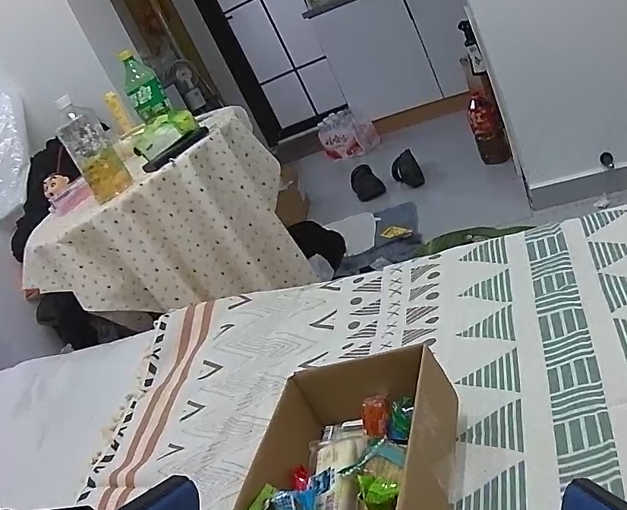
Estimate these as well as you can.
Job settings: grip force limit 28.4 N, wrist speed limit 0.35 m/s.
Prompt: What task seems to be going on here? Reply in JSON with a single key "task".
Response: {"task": "picking items out of or putting items into an open cardboard box"}

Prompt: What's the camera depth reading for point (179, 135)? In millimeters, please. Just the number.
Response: 1089

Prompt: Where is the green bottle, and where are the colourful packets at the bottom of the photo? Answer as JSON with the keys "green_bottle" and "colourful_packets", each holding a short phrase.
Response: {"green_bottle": "on the table with the spotted cloth", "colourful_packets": "in the open cardboard box"}

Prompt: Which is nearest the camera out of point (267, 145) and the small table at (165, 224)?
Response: small table at (165, 224)

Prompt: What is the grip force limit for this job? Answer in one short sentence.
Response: The grip force limit is 28.4 N.

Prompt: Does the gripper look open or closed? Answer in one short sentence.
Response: The gripper looks open, with its two dark fingers wide apart.

